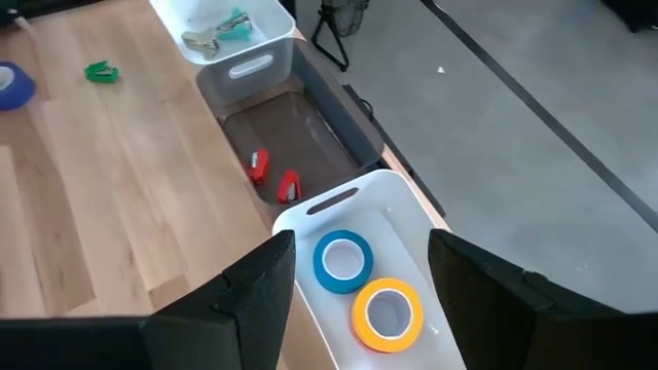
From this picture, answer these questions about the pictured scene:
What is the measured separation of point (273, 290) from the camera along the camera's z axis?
79 millimetres

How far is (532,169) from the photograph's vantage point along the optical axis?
150.9 centimetres

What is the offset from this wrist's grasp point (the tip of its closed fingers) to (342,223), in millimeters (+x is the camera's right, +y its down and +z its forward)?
(-1, 24, 264)

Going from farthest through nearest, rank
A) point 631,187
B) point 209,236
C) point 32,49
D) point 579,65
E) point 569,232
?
point 579,65 > point 631,187 > point 569,232 > point 32,49 > point 209,236

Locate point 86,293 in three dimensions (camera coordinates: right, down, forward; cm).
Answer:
(-24.8, 10.8, 32.8)

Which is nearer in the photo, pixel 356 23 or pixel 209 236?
pixel 209 236

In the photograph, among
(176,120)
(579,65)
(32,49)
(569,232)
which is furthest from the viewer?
(579,65)

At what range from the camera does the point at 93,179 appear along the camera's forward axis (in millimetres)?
384

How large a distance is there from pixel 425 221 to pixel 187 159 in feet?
0.95

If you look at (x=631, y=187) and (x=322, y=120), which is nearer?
(x=322, y=120)

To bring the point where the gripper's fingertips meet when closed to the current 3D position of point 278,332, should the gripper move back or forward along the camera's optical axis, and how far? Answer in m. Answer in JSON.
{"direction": "back", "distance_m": 0.025}

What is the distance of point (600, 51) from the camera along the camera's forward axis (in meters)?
1.93

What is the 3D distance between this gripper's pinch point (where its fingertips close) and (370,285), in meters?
0.21

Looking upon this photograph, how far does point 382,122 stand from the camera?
1.56 metres

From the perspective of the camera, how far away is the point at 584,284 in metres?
1.28

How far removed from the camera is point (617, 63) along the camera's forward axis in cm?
189.1

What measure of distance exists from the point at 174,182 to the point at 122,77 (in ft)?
0.63

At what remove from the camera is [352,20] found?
1.67 m

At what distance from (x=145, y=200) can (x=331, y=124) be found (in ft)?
0.79

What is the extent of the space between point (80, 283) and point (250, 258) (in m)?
0.35

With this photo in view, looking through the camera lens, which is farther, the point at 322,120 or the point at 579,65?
the point at 579,65

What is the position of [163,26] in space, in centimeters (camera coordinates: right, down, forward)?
(-26.3, -24.7, 50.7)

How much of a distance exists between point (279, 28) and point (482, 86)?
155.5 centimetres

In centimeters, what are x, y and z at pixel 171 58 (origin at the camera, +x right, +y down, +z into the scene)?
(-23.8, -18.6, 47.9)

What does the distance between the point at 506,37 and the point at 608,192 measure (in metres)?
1.02

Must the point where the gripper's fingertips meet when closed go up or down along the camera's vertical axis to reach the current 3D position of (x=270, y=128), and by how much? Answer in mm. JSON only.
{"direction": "up", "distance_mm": 93}

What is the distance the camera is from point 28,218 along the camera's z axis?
357 millimetres
